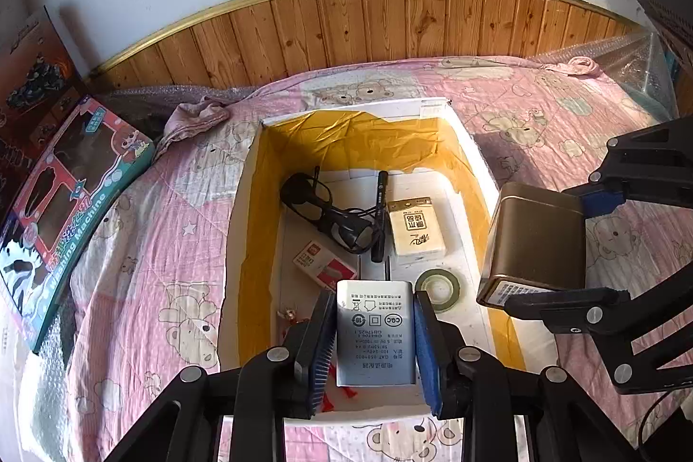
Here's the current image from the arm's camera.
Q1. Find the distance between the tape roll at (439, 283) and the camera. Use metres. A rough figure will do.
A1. about 0.31 m

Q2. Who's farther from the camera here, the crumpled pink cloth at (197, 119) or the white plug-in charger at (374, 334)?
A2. the crumpled pink cloth

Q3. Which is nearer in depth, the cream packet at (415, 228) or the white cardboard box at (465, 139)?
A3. the white cardboard box

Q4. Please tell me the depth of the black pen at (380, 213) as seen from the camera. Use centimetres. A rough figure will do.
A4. about 35 cm

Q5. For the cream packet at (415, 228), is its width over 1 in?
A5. yes

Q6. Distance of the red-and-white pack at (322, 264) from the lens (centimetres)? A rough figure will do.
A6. about 32 cm

